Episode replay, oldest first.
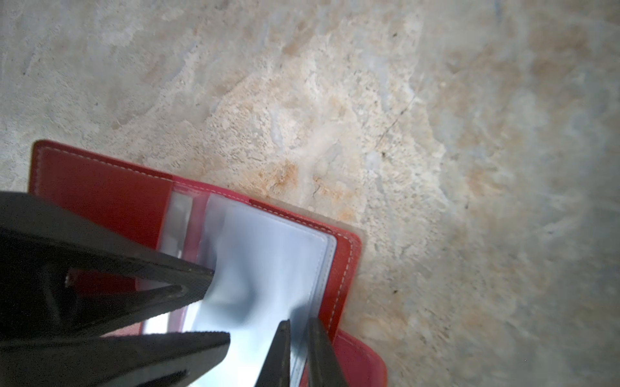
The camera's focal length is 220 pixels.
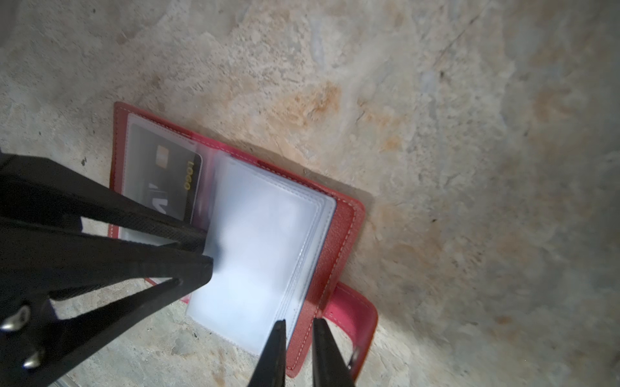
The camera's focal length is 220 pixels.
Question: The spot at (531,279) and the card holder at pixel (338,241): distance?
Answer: 7.7 centimeters.

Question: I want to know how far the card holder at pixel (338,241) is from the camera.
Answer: 11.0 centimeters.

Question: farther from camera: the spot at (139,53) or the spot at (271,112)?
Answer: The spot at (139,53).

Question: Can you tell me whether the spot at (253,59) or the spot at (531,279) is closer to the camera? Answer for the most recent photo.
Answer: The spot at (531,279).

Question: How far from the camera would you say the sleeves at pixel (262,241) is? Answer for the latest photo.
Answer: 12.0 centimeters.

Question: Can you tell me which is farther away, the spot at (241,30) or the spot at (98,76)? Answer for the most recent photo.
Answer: The spot at (98,76).

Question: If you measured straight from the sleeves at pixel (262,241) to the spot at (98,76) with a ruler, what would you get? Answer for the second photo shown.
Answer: 15.3 centimeters.

